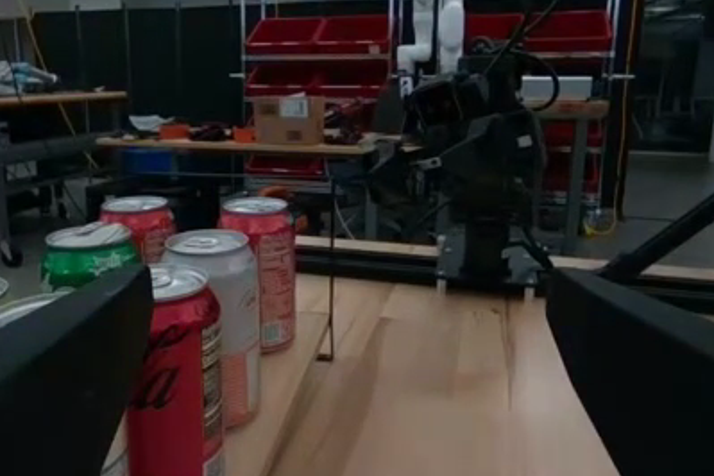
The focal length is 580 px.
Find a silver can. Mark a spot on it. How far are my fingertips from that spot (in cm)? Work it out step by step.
Where the fingertips would meet: pixel (358, 296), depth ≈ 11.0 cm
Silver can: pixel (215, 251), depth ≈ 35.9 cm
Ahead = object depth - fingertip depth = 35.9 - 11.0 = 24.9 cm
Right of the fingertips ≈ -6.5 cm
Down from the fingertips ≈ 1.6 cm
Distance = √(ahead² + right² + down²) = √(24.9² + (-6.5)² + 1.6²) = 25.8 cm
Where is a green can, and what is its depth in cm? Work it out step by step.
Pixel: (92, 249)
Edges: (42, 265), (131, 243)
Size in pixels = √((131 - 42)² + (265 - 243)²) = 92 px
True size ≈ 5.7 cm
Distance = focal length · true size / size in pixels = 580 · 5.7 / 92 = 35.9 cm
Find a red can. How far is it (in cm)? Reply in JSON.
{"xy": [176, 405], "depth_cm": 28.4}
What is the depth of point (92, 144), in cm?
351.0
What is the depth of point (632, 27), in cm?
383.0
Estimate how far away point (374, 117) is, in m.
3.194
